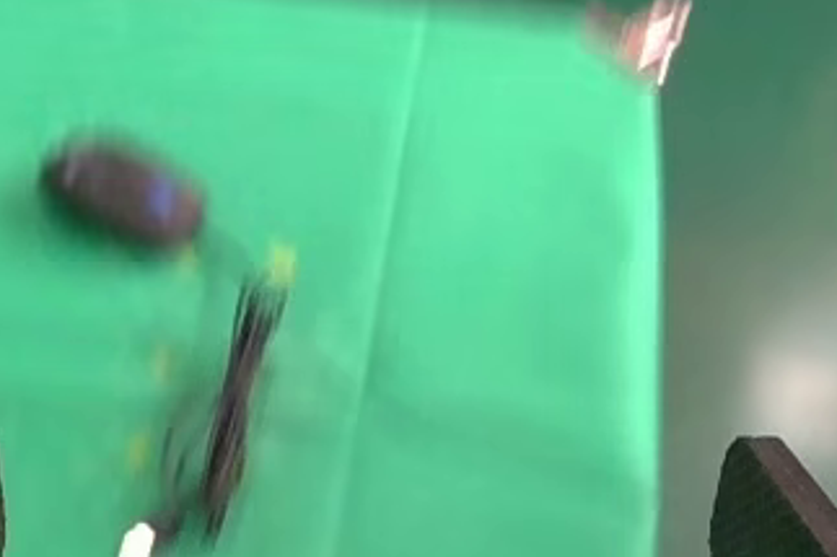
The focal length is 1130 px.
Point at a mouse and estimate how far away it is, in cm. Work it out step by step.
Pixel: (123, 193)
Endpoints: (49, 155), (200, 231)
Span in the image = √((200 − 49)² + (231 − 155)²) = 169 px
Physical span ≈ 10.2 cm
Distance = focal length × physical span ÷ span in the image = 1130 × 10.2 ÷ 169 = 68.2 cm
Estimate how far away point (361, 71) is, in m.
0.775
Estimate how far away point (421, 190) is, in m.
0.705
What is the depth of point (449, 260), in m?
0.672
